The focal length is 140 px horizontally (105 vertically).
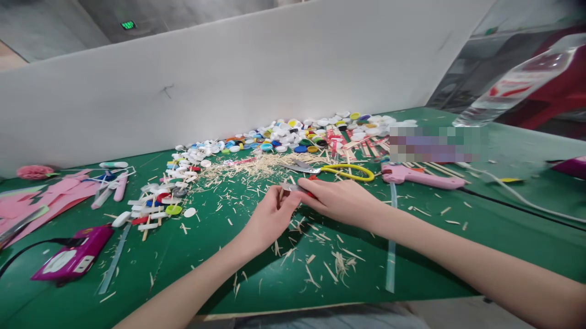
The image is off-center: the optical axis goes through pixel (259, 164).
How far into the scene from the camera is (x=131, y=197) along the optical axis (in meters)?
0.408

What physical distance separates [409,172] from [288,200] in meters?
0.277

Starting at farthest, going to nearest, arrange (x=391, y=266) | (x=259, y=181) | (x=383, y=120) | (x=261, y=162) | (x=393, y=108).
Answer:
(x=393, y=108)
(x=383, y=120)
(x=261, y=162)
(x=259, y=181)
(x=391, y=266)

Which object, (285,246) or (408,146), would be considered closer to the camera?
(285,246)

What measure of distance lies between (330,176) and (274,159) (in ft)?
0.545

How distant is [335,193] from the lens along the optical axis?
0.675 feet

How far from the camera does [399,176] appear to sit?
28.5 centimetres

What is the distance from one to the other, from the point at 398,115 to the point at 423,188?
1.498 feet

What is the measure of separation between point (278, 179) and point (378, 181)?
21.4 cm

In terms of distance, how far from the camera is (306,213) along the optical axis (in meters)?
0.271

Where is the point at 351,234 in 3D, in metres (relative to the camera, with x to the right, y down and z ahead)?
(0.147, 0.149, 0.230)

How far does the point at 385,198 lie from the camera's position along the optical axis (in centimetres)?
27.3

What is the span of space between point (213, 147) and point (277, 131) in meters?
0.250

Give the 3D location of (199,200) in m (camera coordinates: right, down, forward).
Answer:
(-0.146, 0.117, 0.348)

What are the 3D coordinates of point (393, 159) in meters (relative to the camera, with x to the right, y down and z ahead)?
(0.501, -0.026, 0.539)

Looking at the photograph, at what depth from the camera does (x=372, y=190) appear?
11.51 inches

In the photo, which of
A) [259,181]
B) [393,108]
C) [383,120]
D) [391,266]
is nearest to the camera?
[391,266]

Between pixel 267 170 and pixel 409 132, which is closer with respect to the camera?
pixel 267 170

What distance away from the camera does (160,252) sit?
257mm

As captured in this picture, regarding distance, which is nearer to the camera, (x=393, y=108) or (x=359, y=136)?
(x=359, y=136)

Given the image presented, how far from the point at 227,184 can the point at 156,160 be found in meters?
0.404

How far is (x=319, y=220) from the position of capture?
0.255 metres

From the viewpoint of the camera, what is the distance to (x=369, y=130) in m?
0.449
